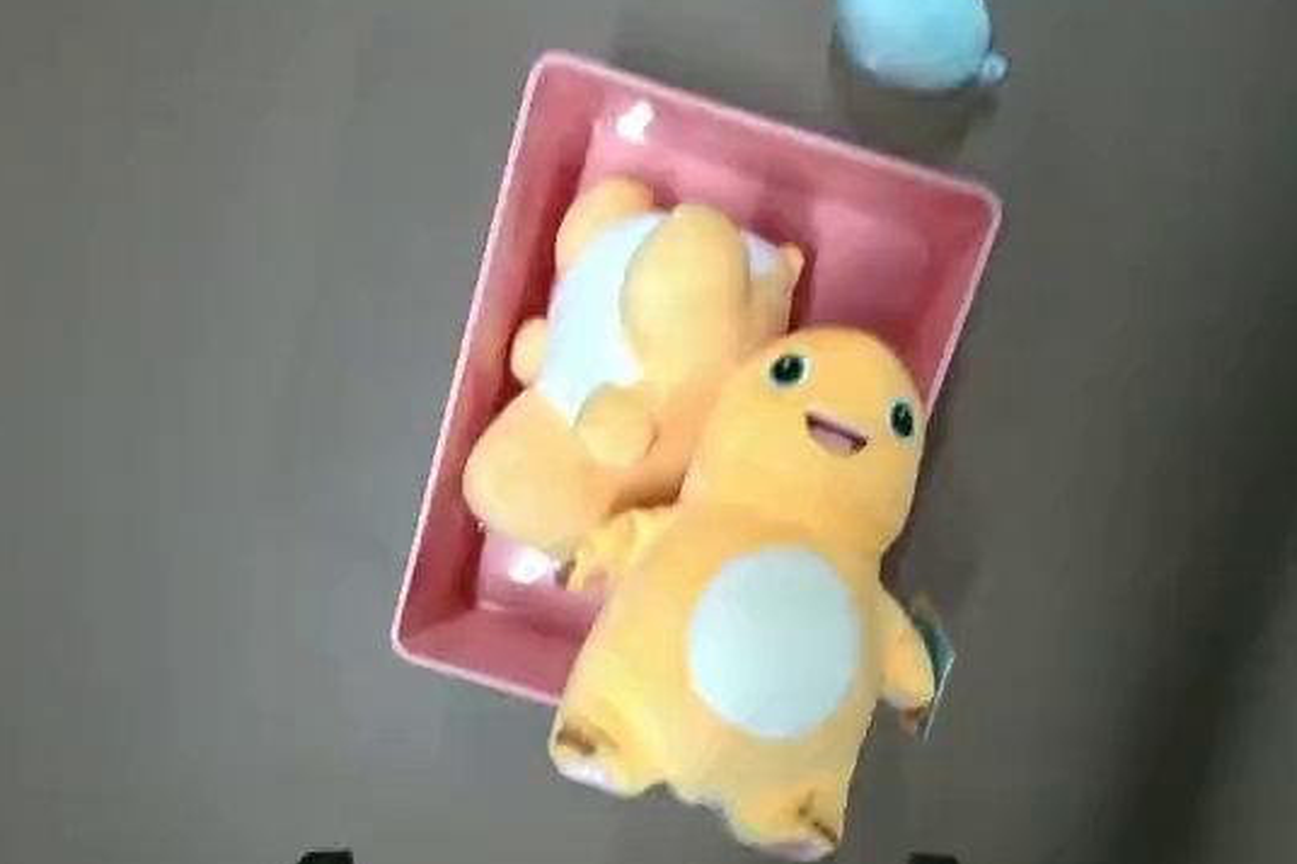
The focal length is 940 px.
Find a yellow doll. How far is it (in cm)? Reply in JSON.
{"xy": [748, 637], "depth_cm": 40.2}
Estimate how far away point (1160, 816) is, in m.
0.627
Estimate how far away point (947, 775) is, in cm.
62.7
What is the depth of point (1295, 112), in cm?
53.8
